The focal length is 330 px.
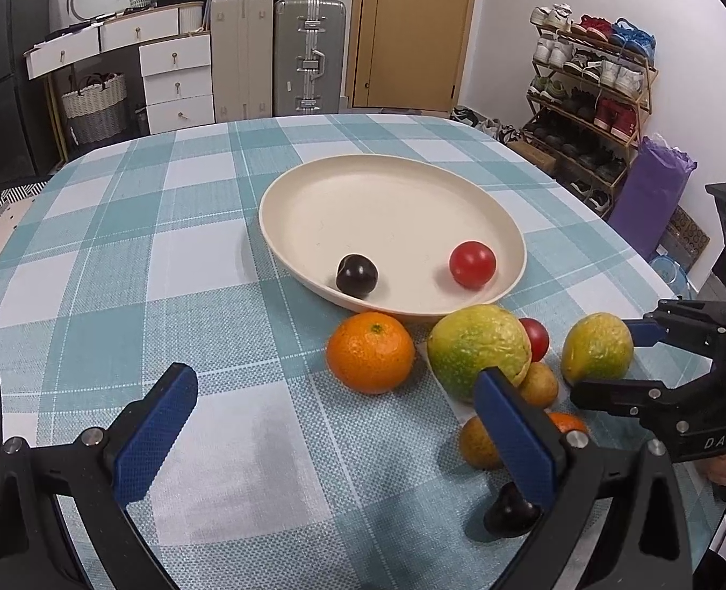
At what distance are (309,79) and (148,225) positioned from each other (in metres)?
1.61

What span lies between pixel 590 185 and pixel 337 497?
6.595 feet

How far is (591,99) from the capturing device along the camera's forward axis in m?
1.30

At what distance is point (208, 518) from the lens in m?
0.12

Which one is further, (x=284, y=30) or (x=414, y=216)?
(x=284, y=30)

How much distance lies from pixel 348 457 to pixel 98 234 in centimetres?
30.6

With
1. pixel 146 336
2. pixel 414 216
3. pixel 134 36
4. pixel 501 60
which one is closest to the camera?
pixel 146 336

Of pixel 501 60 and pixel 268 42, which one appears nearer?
pixel 268 42

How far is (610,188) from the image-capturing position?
1.35 m

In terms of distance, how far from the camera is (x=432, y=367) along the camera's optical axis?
0.578 feet

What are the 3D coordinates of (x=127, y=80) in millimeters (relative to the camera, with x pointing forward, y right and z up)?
(1197, -1307, 1193)

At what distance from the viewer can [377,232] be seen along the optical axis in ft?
0.94

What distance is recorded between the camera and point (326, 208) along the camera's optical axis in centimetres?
30.0

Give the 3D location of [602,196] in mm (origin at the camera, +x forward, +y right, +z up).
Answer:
(1434, 1363, 510)

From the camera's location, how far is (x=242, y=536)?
0.393 feet

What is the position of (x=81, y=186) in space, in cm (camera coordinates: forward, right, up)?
(30.3, -37.4, 14.0)

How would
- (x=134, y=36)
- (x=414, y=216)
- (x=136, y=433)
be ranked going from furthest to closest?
(x=134, y=36) → (x=414, y=216) → (x=136, y=433)

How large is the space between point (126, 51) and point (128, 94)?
0.27 meters

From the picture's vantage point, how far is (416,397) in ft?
0.62

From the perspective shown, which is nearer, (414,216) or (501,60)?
(414,216)

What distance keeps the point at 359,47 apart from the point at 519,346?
2.42m

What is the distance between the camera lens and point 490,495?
149mm

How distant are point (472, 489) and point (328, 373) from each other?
0.11m
